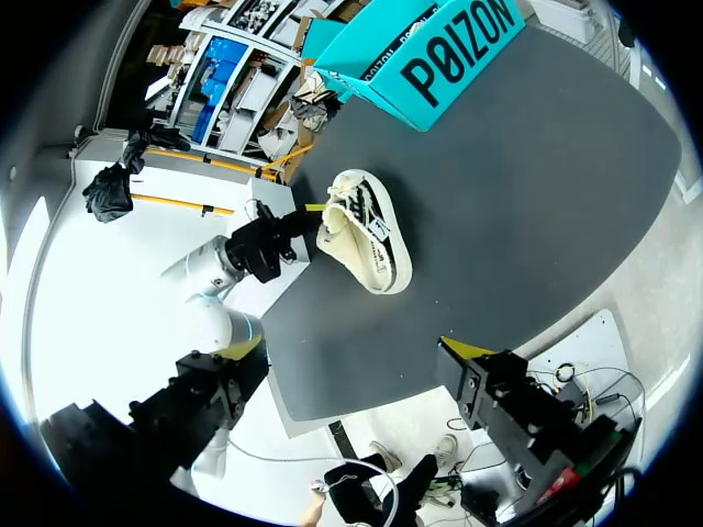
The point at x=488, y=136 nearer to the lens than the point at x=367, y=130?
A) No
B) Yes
B
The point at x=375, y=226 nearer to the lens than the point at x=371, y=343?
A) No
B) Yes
B
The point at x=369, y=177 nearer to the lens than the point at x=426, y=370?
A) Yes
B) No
B
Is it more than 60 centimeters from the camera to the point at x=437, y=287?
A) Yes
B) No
B
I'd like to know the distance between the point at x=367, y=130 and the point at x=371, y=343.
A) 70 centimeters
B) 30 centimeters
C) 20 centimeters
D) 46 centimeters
D
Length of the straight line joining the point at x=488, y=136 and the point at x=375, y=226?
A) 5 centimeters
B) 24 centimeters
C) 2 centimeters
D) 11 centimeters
B
